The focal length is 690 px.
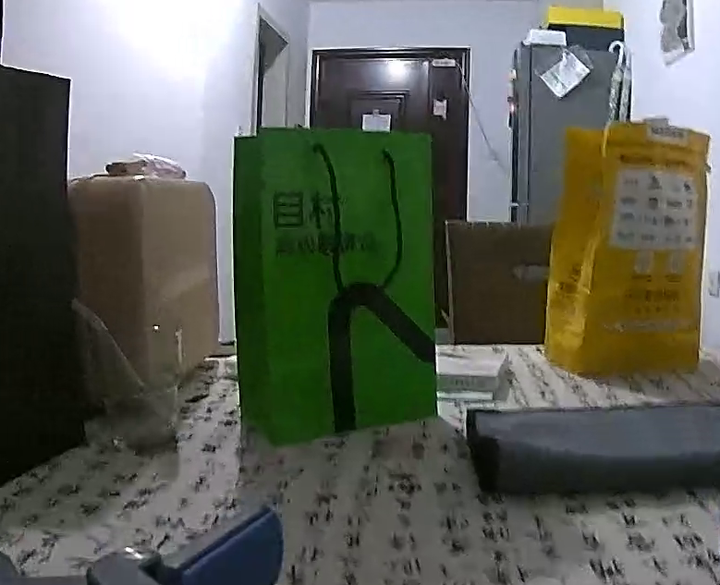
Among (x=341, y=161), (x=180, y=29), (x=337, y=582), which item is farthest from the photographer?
(x=180, y=29)

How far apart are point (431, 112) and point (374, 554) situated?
193.99 inches

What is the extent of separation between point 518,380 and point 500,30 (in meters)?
4.693

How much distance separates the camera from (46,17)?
9.973ft

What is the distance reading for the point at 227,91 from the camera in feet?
11.046

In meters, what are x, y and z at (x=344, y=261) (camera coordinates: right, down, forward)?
(-0.014, -0.028, 0.614)

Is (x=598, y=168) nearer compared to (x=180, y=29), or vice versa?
(x=598, y=168)

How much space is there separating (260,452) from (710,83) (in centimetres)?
219.2

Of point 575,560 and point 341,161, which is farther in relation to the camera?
point 341,161

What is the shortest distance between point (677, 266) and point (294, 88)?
4.439 m

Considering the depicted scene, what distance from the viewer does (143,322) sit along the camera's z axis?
64.7 centimetres

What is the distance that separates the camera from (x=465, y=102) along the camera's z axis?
5.012 metres

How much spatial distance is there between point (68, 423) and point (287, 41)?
14.365ft

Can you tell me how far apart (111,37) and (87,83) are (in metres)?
0.243

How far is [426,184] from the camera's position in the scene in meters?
0.646

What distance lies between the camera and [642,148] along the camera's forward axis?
0.748m

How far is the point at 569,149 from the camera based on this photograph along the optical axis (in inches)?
32.65

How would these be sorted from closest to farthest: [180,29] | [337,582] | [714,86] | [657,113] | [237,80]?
1. [337,582]
2. [714,86]
3. [657,113]
4. [180,29]
5. [237,80]

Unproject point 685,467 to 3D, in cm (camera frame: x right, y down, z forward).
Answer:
(23.6, 12.8, 45.5)

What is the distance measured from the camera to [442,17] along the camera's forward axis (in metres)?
4.965

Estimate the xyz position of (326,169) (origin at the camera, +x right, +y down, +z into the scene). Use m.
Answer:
(-0.031, -0.107, 0.600)

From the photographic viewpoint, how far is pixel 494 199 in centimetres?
488.8

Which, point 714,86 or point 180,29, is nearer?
point 714,86
